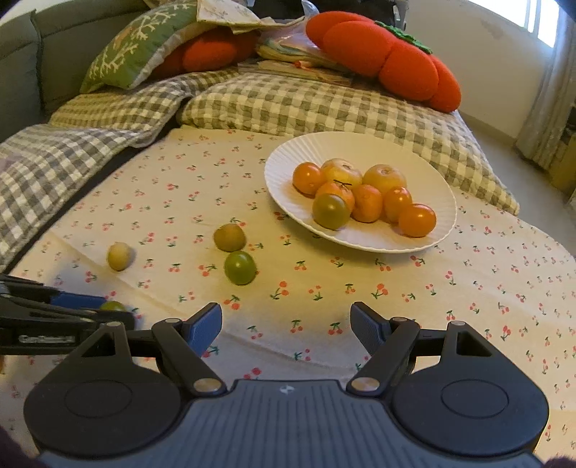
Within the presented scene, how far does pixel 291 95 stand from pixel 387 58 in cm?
19.3

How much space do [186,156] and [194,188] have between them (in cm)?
8.5

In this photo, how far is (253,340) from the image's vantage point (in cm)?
19.5

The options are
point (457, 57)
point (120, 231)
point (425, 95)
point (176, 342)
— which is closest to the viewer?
point (176, 342)

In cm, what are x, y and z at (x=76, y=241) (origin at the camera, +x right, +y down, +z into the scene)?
(-25.3, -0.5, 25.2)

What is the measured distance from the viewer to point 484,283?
0.238 m

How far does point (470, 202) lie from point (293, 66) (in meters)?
0.462

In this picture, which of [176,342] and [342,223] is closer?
[176,342]

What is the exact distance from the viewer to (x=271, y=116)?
1.287 ft

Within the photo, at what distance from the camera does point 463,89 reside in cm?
153.9

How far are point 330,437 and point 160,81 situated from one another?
0.599 metres

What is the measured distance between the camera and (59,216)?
0.910 feet

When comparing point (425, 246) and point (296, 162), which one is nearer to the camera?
point (425, 246)

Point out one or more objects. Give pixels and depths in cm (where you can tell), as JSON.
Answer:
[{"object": "brownish fruit", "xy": [229, 237], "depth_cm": 24.2}, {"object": "green fruit", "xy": [240, 267], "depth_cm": 21.8}, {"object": "white plate", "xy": [413, 174], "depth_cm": 30.0}, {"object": "pale yellow fruit", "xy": [119, 255], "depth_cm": 22.2}, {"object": "green tomato", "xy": [112, 306]}, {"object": "red tomato-shaped pillow", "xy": [389, 61], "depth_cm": 36.4}]

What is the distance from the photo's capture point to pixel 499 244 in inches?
11.04

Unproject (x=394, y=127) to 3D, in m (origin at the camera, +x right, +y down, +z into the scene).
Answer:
(0.164, -0.179, 0.354)

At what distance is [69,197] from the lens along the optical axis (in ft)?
0.916

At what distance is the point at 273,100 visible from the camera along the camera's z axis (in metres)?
0.388
